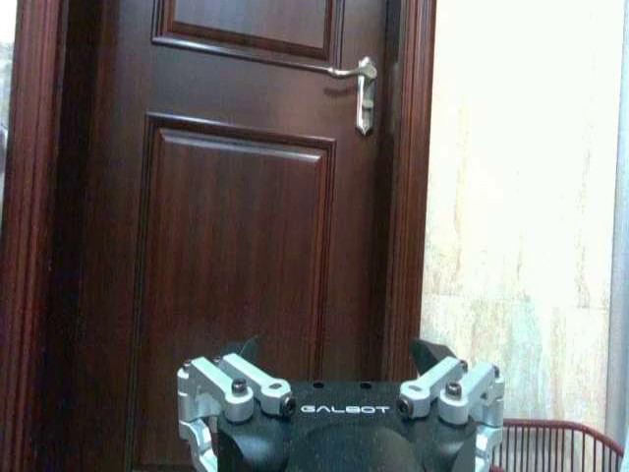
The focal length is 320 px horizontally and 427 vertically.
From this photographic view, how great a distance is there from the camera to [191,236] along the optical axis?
755 mm

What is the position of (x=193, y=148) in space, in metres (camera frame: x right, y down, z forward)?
(-0.306, -0.162, 0.759)

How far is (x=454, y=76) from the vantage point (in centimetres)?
74.7

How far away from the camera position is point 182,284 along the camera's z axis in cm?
75.1

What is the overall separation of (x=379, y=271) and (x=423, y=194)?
166mm

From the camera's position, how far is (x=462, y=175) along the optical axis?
2.443 feet

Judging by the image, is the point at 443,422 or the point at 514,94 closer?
the point at 443,422

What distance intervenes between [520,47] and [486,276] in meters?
0.429

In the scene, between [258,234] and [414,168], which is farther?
[258,234]

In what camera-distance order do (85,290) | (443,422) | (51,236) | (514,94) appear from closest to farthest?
(443,422) → (51,236) → (85,290) → (514,94)

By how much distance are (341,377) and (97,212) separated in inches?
25.23

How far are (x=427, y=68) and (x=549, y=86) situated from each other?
0.335 metres

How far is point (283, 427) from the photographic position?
0.124 metres

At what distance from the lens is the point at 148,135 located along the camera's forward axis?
744mm

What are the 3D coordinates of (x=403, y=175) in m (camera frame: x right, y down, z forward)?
(0.185, -0.106, 0.708)

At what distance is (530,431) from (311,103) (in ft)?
2.559

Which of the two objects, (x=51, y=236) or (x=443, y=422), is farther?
(x=51, y=236)

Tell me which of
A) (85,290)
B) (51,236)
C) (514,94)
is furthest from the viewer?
(514,94)

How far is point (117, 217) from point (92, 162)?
107 millimetres

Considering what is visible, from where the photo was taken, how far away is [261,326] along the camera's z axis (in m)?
0.776

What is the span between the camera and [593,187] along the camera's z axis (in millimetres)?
796

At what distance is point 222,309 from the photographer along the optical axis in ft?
2.507

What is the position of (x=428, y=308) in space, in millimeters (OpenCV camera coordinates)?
(247, 118, 723)
